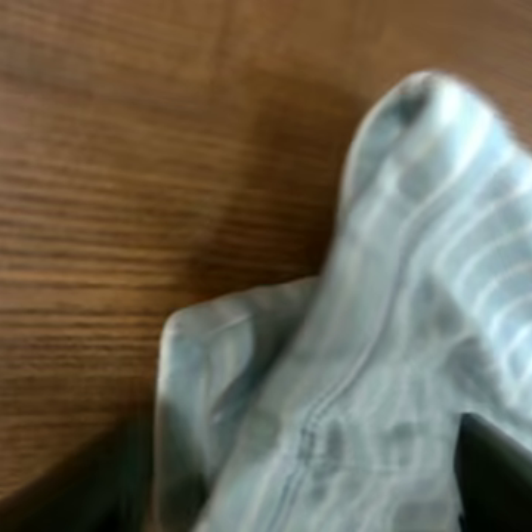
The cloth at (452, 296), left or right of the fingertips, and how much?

Right: 1.7 inches.

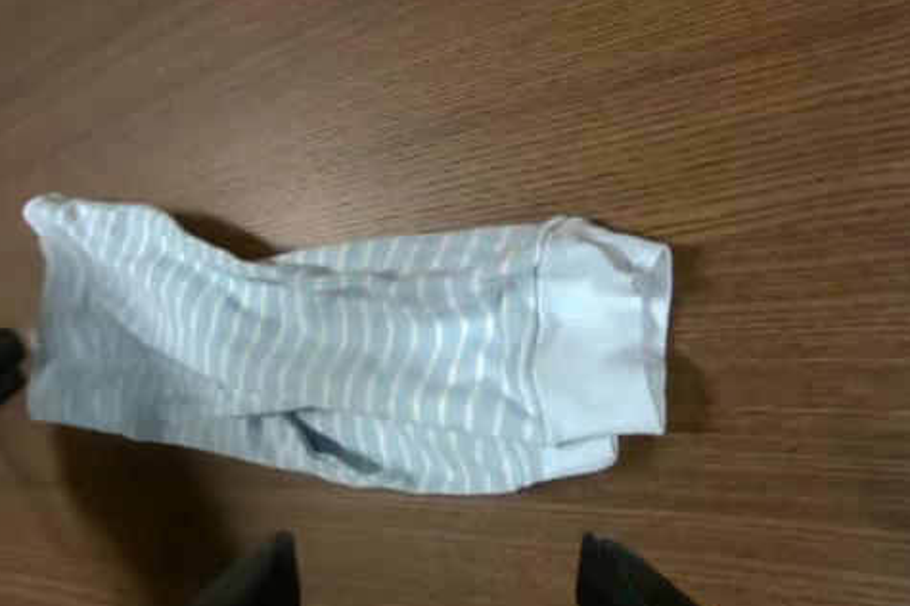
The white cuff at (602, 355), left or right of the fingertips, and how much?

Right: 1.8 inches.

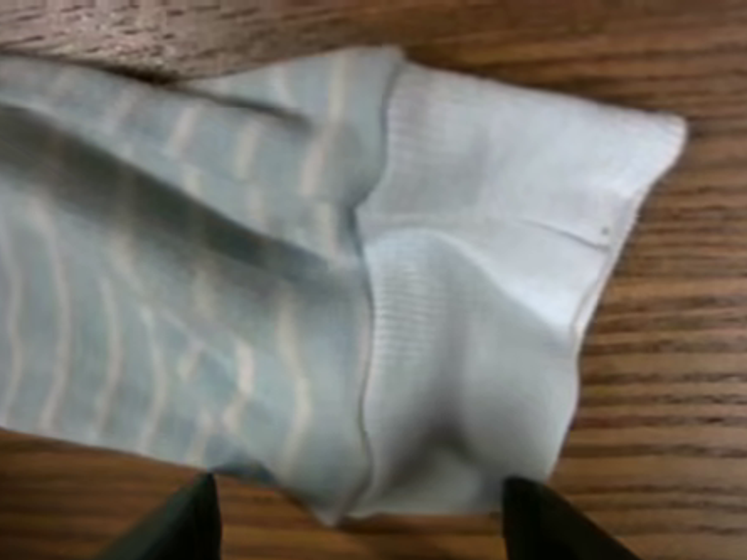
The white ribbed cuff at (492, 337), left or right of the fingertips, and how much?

Right: 0.7 inches.

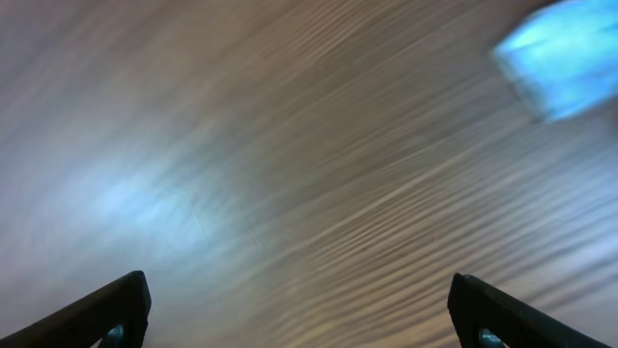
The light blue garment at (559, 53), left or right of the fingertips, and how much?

Right: 7.0 inches.

